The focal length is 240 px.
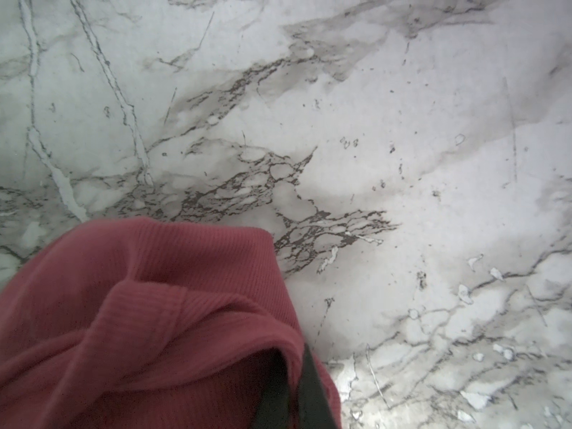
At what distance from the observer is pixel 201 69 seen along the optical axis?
14.3 centimetres

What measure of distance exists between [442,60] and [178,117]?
0.494 ft

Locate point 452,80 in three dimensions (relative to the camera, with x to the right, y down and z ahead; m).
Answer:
(0.091, -0.068, 0.131)

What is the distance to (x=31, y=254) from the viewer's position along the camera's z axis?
138 millimetres

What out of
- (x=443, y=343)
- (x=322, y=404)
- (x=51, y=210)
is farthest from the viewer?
(x=51, y=210)

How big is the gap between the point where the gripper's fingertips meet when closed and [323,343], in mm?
34

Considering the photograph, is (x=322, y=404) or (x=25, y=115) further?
(x=25, y=115)

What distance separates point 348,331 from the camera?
120mm

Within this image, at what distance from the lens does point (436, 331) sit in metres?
0.117

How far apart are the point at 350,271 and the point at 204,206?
0.085 meters

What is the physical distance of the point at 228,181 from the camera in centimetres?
13.4

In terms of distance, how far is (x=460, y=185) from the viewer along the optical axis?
124 mm

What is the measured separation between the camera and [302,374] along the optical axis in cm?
7.4

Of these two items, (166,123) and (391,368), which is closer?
(391,368)

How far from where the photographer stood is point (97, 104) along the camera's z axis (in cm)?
14.5

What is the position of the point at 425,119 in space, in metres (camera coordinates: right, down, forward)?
(0.076, -0.048, 0.129)

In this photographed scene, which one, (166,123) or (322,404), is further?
(166,123)

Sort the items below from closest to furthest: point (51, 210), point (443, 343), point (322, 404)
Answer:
point (322, 404) → point (443, 343) → point (51, 210)

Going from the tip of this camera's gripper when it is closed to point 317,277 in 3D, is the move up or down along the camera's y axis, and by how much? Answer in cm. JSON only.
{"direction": "up", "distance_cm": 2.2}

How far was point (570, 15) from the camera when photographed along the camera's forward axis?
130mm

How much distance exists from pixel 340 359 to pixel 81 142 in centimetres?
18.3

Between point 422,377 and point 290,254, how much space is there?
8.6 cm

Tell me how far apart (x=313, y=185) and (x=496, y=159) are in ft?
0.316

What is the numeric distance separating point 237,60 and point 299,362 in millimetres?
148

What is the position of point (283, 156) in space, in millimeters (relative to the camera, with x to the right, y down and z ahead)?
(-1, -29, 133)

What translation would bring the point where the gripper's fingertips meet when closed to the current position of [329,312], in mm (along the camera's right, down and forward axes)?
(21, -6, 29)

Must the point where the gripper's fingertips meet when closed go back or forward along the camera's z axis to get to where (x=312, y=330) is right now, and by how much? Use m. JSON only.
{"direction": "forward", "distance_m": 0.028}
